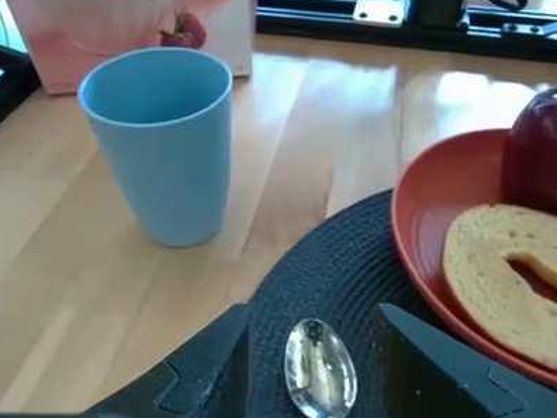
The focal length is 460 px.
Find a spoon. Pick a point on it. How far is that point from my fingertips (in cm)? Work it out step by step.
Where the fingertips would meet: at (311, 320), depth ≈ 11.0 cm
Spoon: at (321, 383), depth ≈ 21.3 cm
Forward = object depth - fingertip depth = 21.3 - 11.0 = 10.3 cm
Right of the fingertips ≈ 1.5 cm
Down from the fingertips ≈ 4.8 cm
Straight-line distance = √(forward² + right² + down²) = √(10.3² + 1.5² + 4.8²) = 11.5 cm
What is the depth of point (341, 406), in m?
0.21
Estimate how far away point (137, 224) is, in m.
0.31
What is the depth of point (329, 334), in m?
0.23
